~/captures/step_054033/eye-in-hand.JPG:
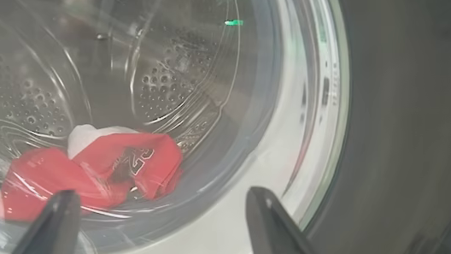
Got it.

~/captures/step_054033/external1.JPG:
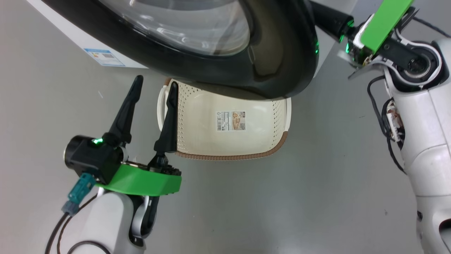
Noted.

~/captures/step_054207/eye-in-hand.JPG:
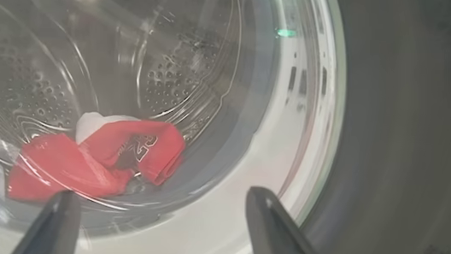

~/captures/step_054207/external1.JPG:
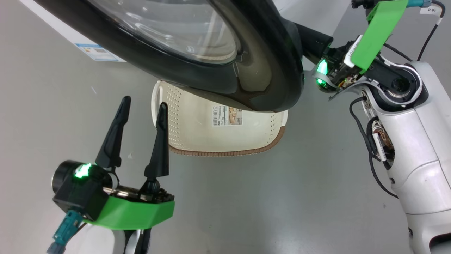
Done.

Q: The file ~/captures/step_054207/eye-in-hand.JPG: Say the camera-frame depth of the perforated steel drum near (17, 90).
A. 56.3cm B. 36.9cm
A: B.
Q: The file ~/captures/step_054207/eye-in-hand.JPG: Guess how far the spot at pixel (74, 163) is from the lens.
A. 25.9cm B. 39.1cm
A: B.
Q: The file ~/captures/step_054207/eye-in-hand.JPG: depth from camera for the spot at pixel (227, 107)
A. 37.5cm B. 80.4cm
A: A.
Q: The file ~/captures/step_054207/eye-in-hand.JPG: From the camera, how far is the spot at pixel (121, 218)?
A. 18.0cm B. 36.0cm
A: B.
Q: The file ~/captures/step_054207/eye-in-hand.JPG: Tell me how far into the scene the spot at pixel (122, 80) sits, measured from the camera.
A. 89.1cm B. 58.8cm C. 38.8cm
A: C.
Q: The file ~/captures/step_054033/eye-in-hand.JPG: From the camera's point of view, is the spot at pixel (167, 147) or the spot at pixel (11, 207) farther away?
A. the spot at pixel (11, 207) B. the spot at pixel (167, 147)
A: B.
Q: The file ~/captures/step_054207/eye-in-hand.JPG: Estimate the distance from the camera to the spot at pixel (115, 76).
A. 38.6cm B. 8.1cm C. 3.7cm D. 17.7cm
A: A.
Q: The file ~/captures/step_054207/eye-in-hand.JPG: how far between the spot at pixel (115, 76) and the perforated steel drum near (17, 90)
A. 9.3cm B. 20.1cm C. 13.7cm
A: A.
